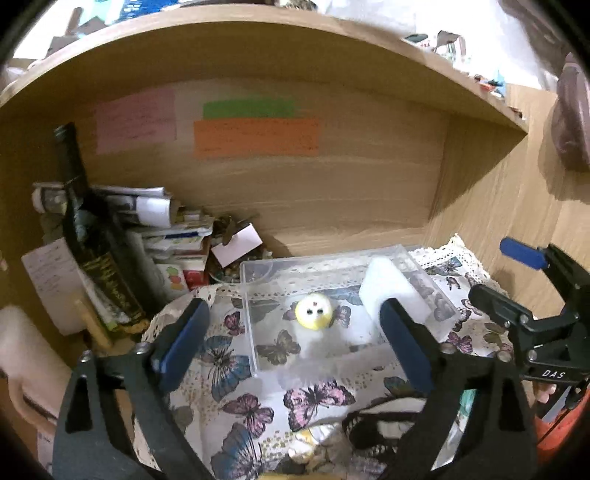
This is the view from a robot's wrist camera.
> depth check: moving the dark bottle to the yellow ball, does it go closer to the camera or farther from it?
Farther.
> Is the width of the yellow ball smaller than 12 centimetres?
Yes.
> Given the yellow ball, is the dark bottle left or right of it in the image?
Left.
